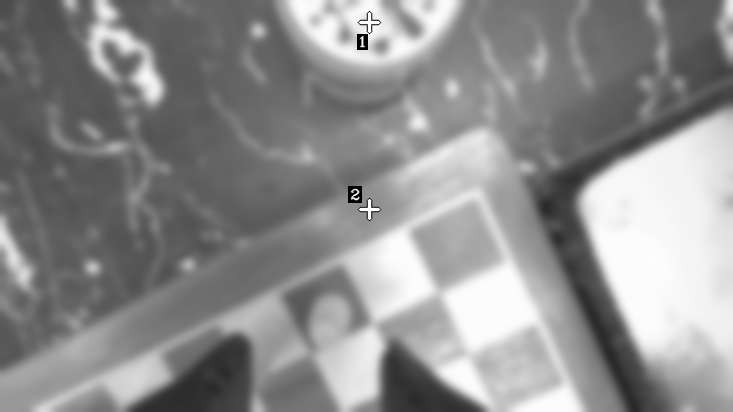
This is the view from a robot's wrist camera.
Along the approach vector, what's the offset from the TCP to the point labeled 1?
Something like 9.7 cm.
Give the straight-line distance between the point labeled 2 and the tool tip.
About 9.9 cm.
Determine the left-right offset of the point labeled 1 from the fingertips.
Approximately 1.7 cm right.
